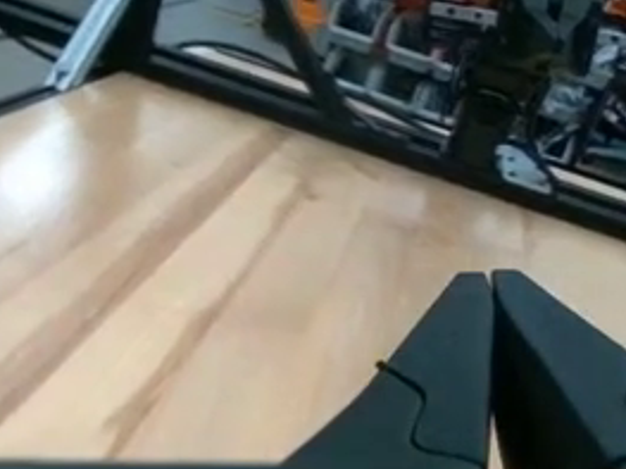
viewer distance to the point at (615, 27):
540 mm
depth of the point at (465, 265):
584 mm
the point at (260, 384) camera range:
393 mm
depth reading for the point at (70, 224):
483 mm
the point at (353, 310)-the point at (391, 208) closer to camera:
the point at (353, 310)
the point at (470, 174) camera depth:
744 mm
line length the point at (465, 265) to the point at (70, 224):
281 mm
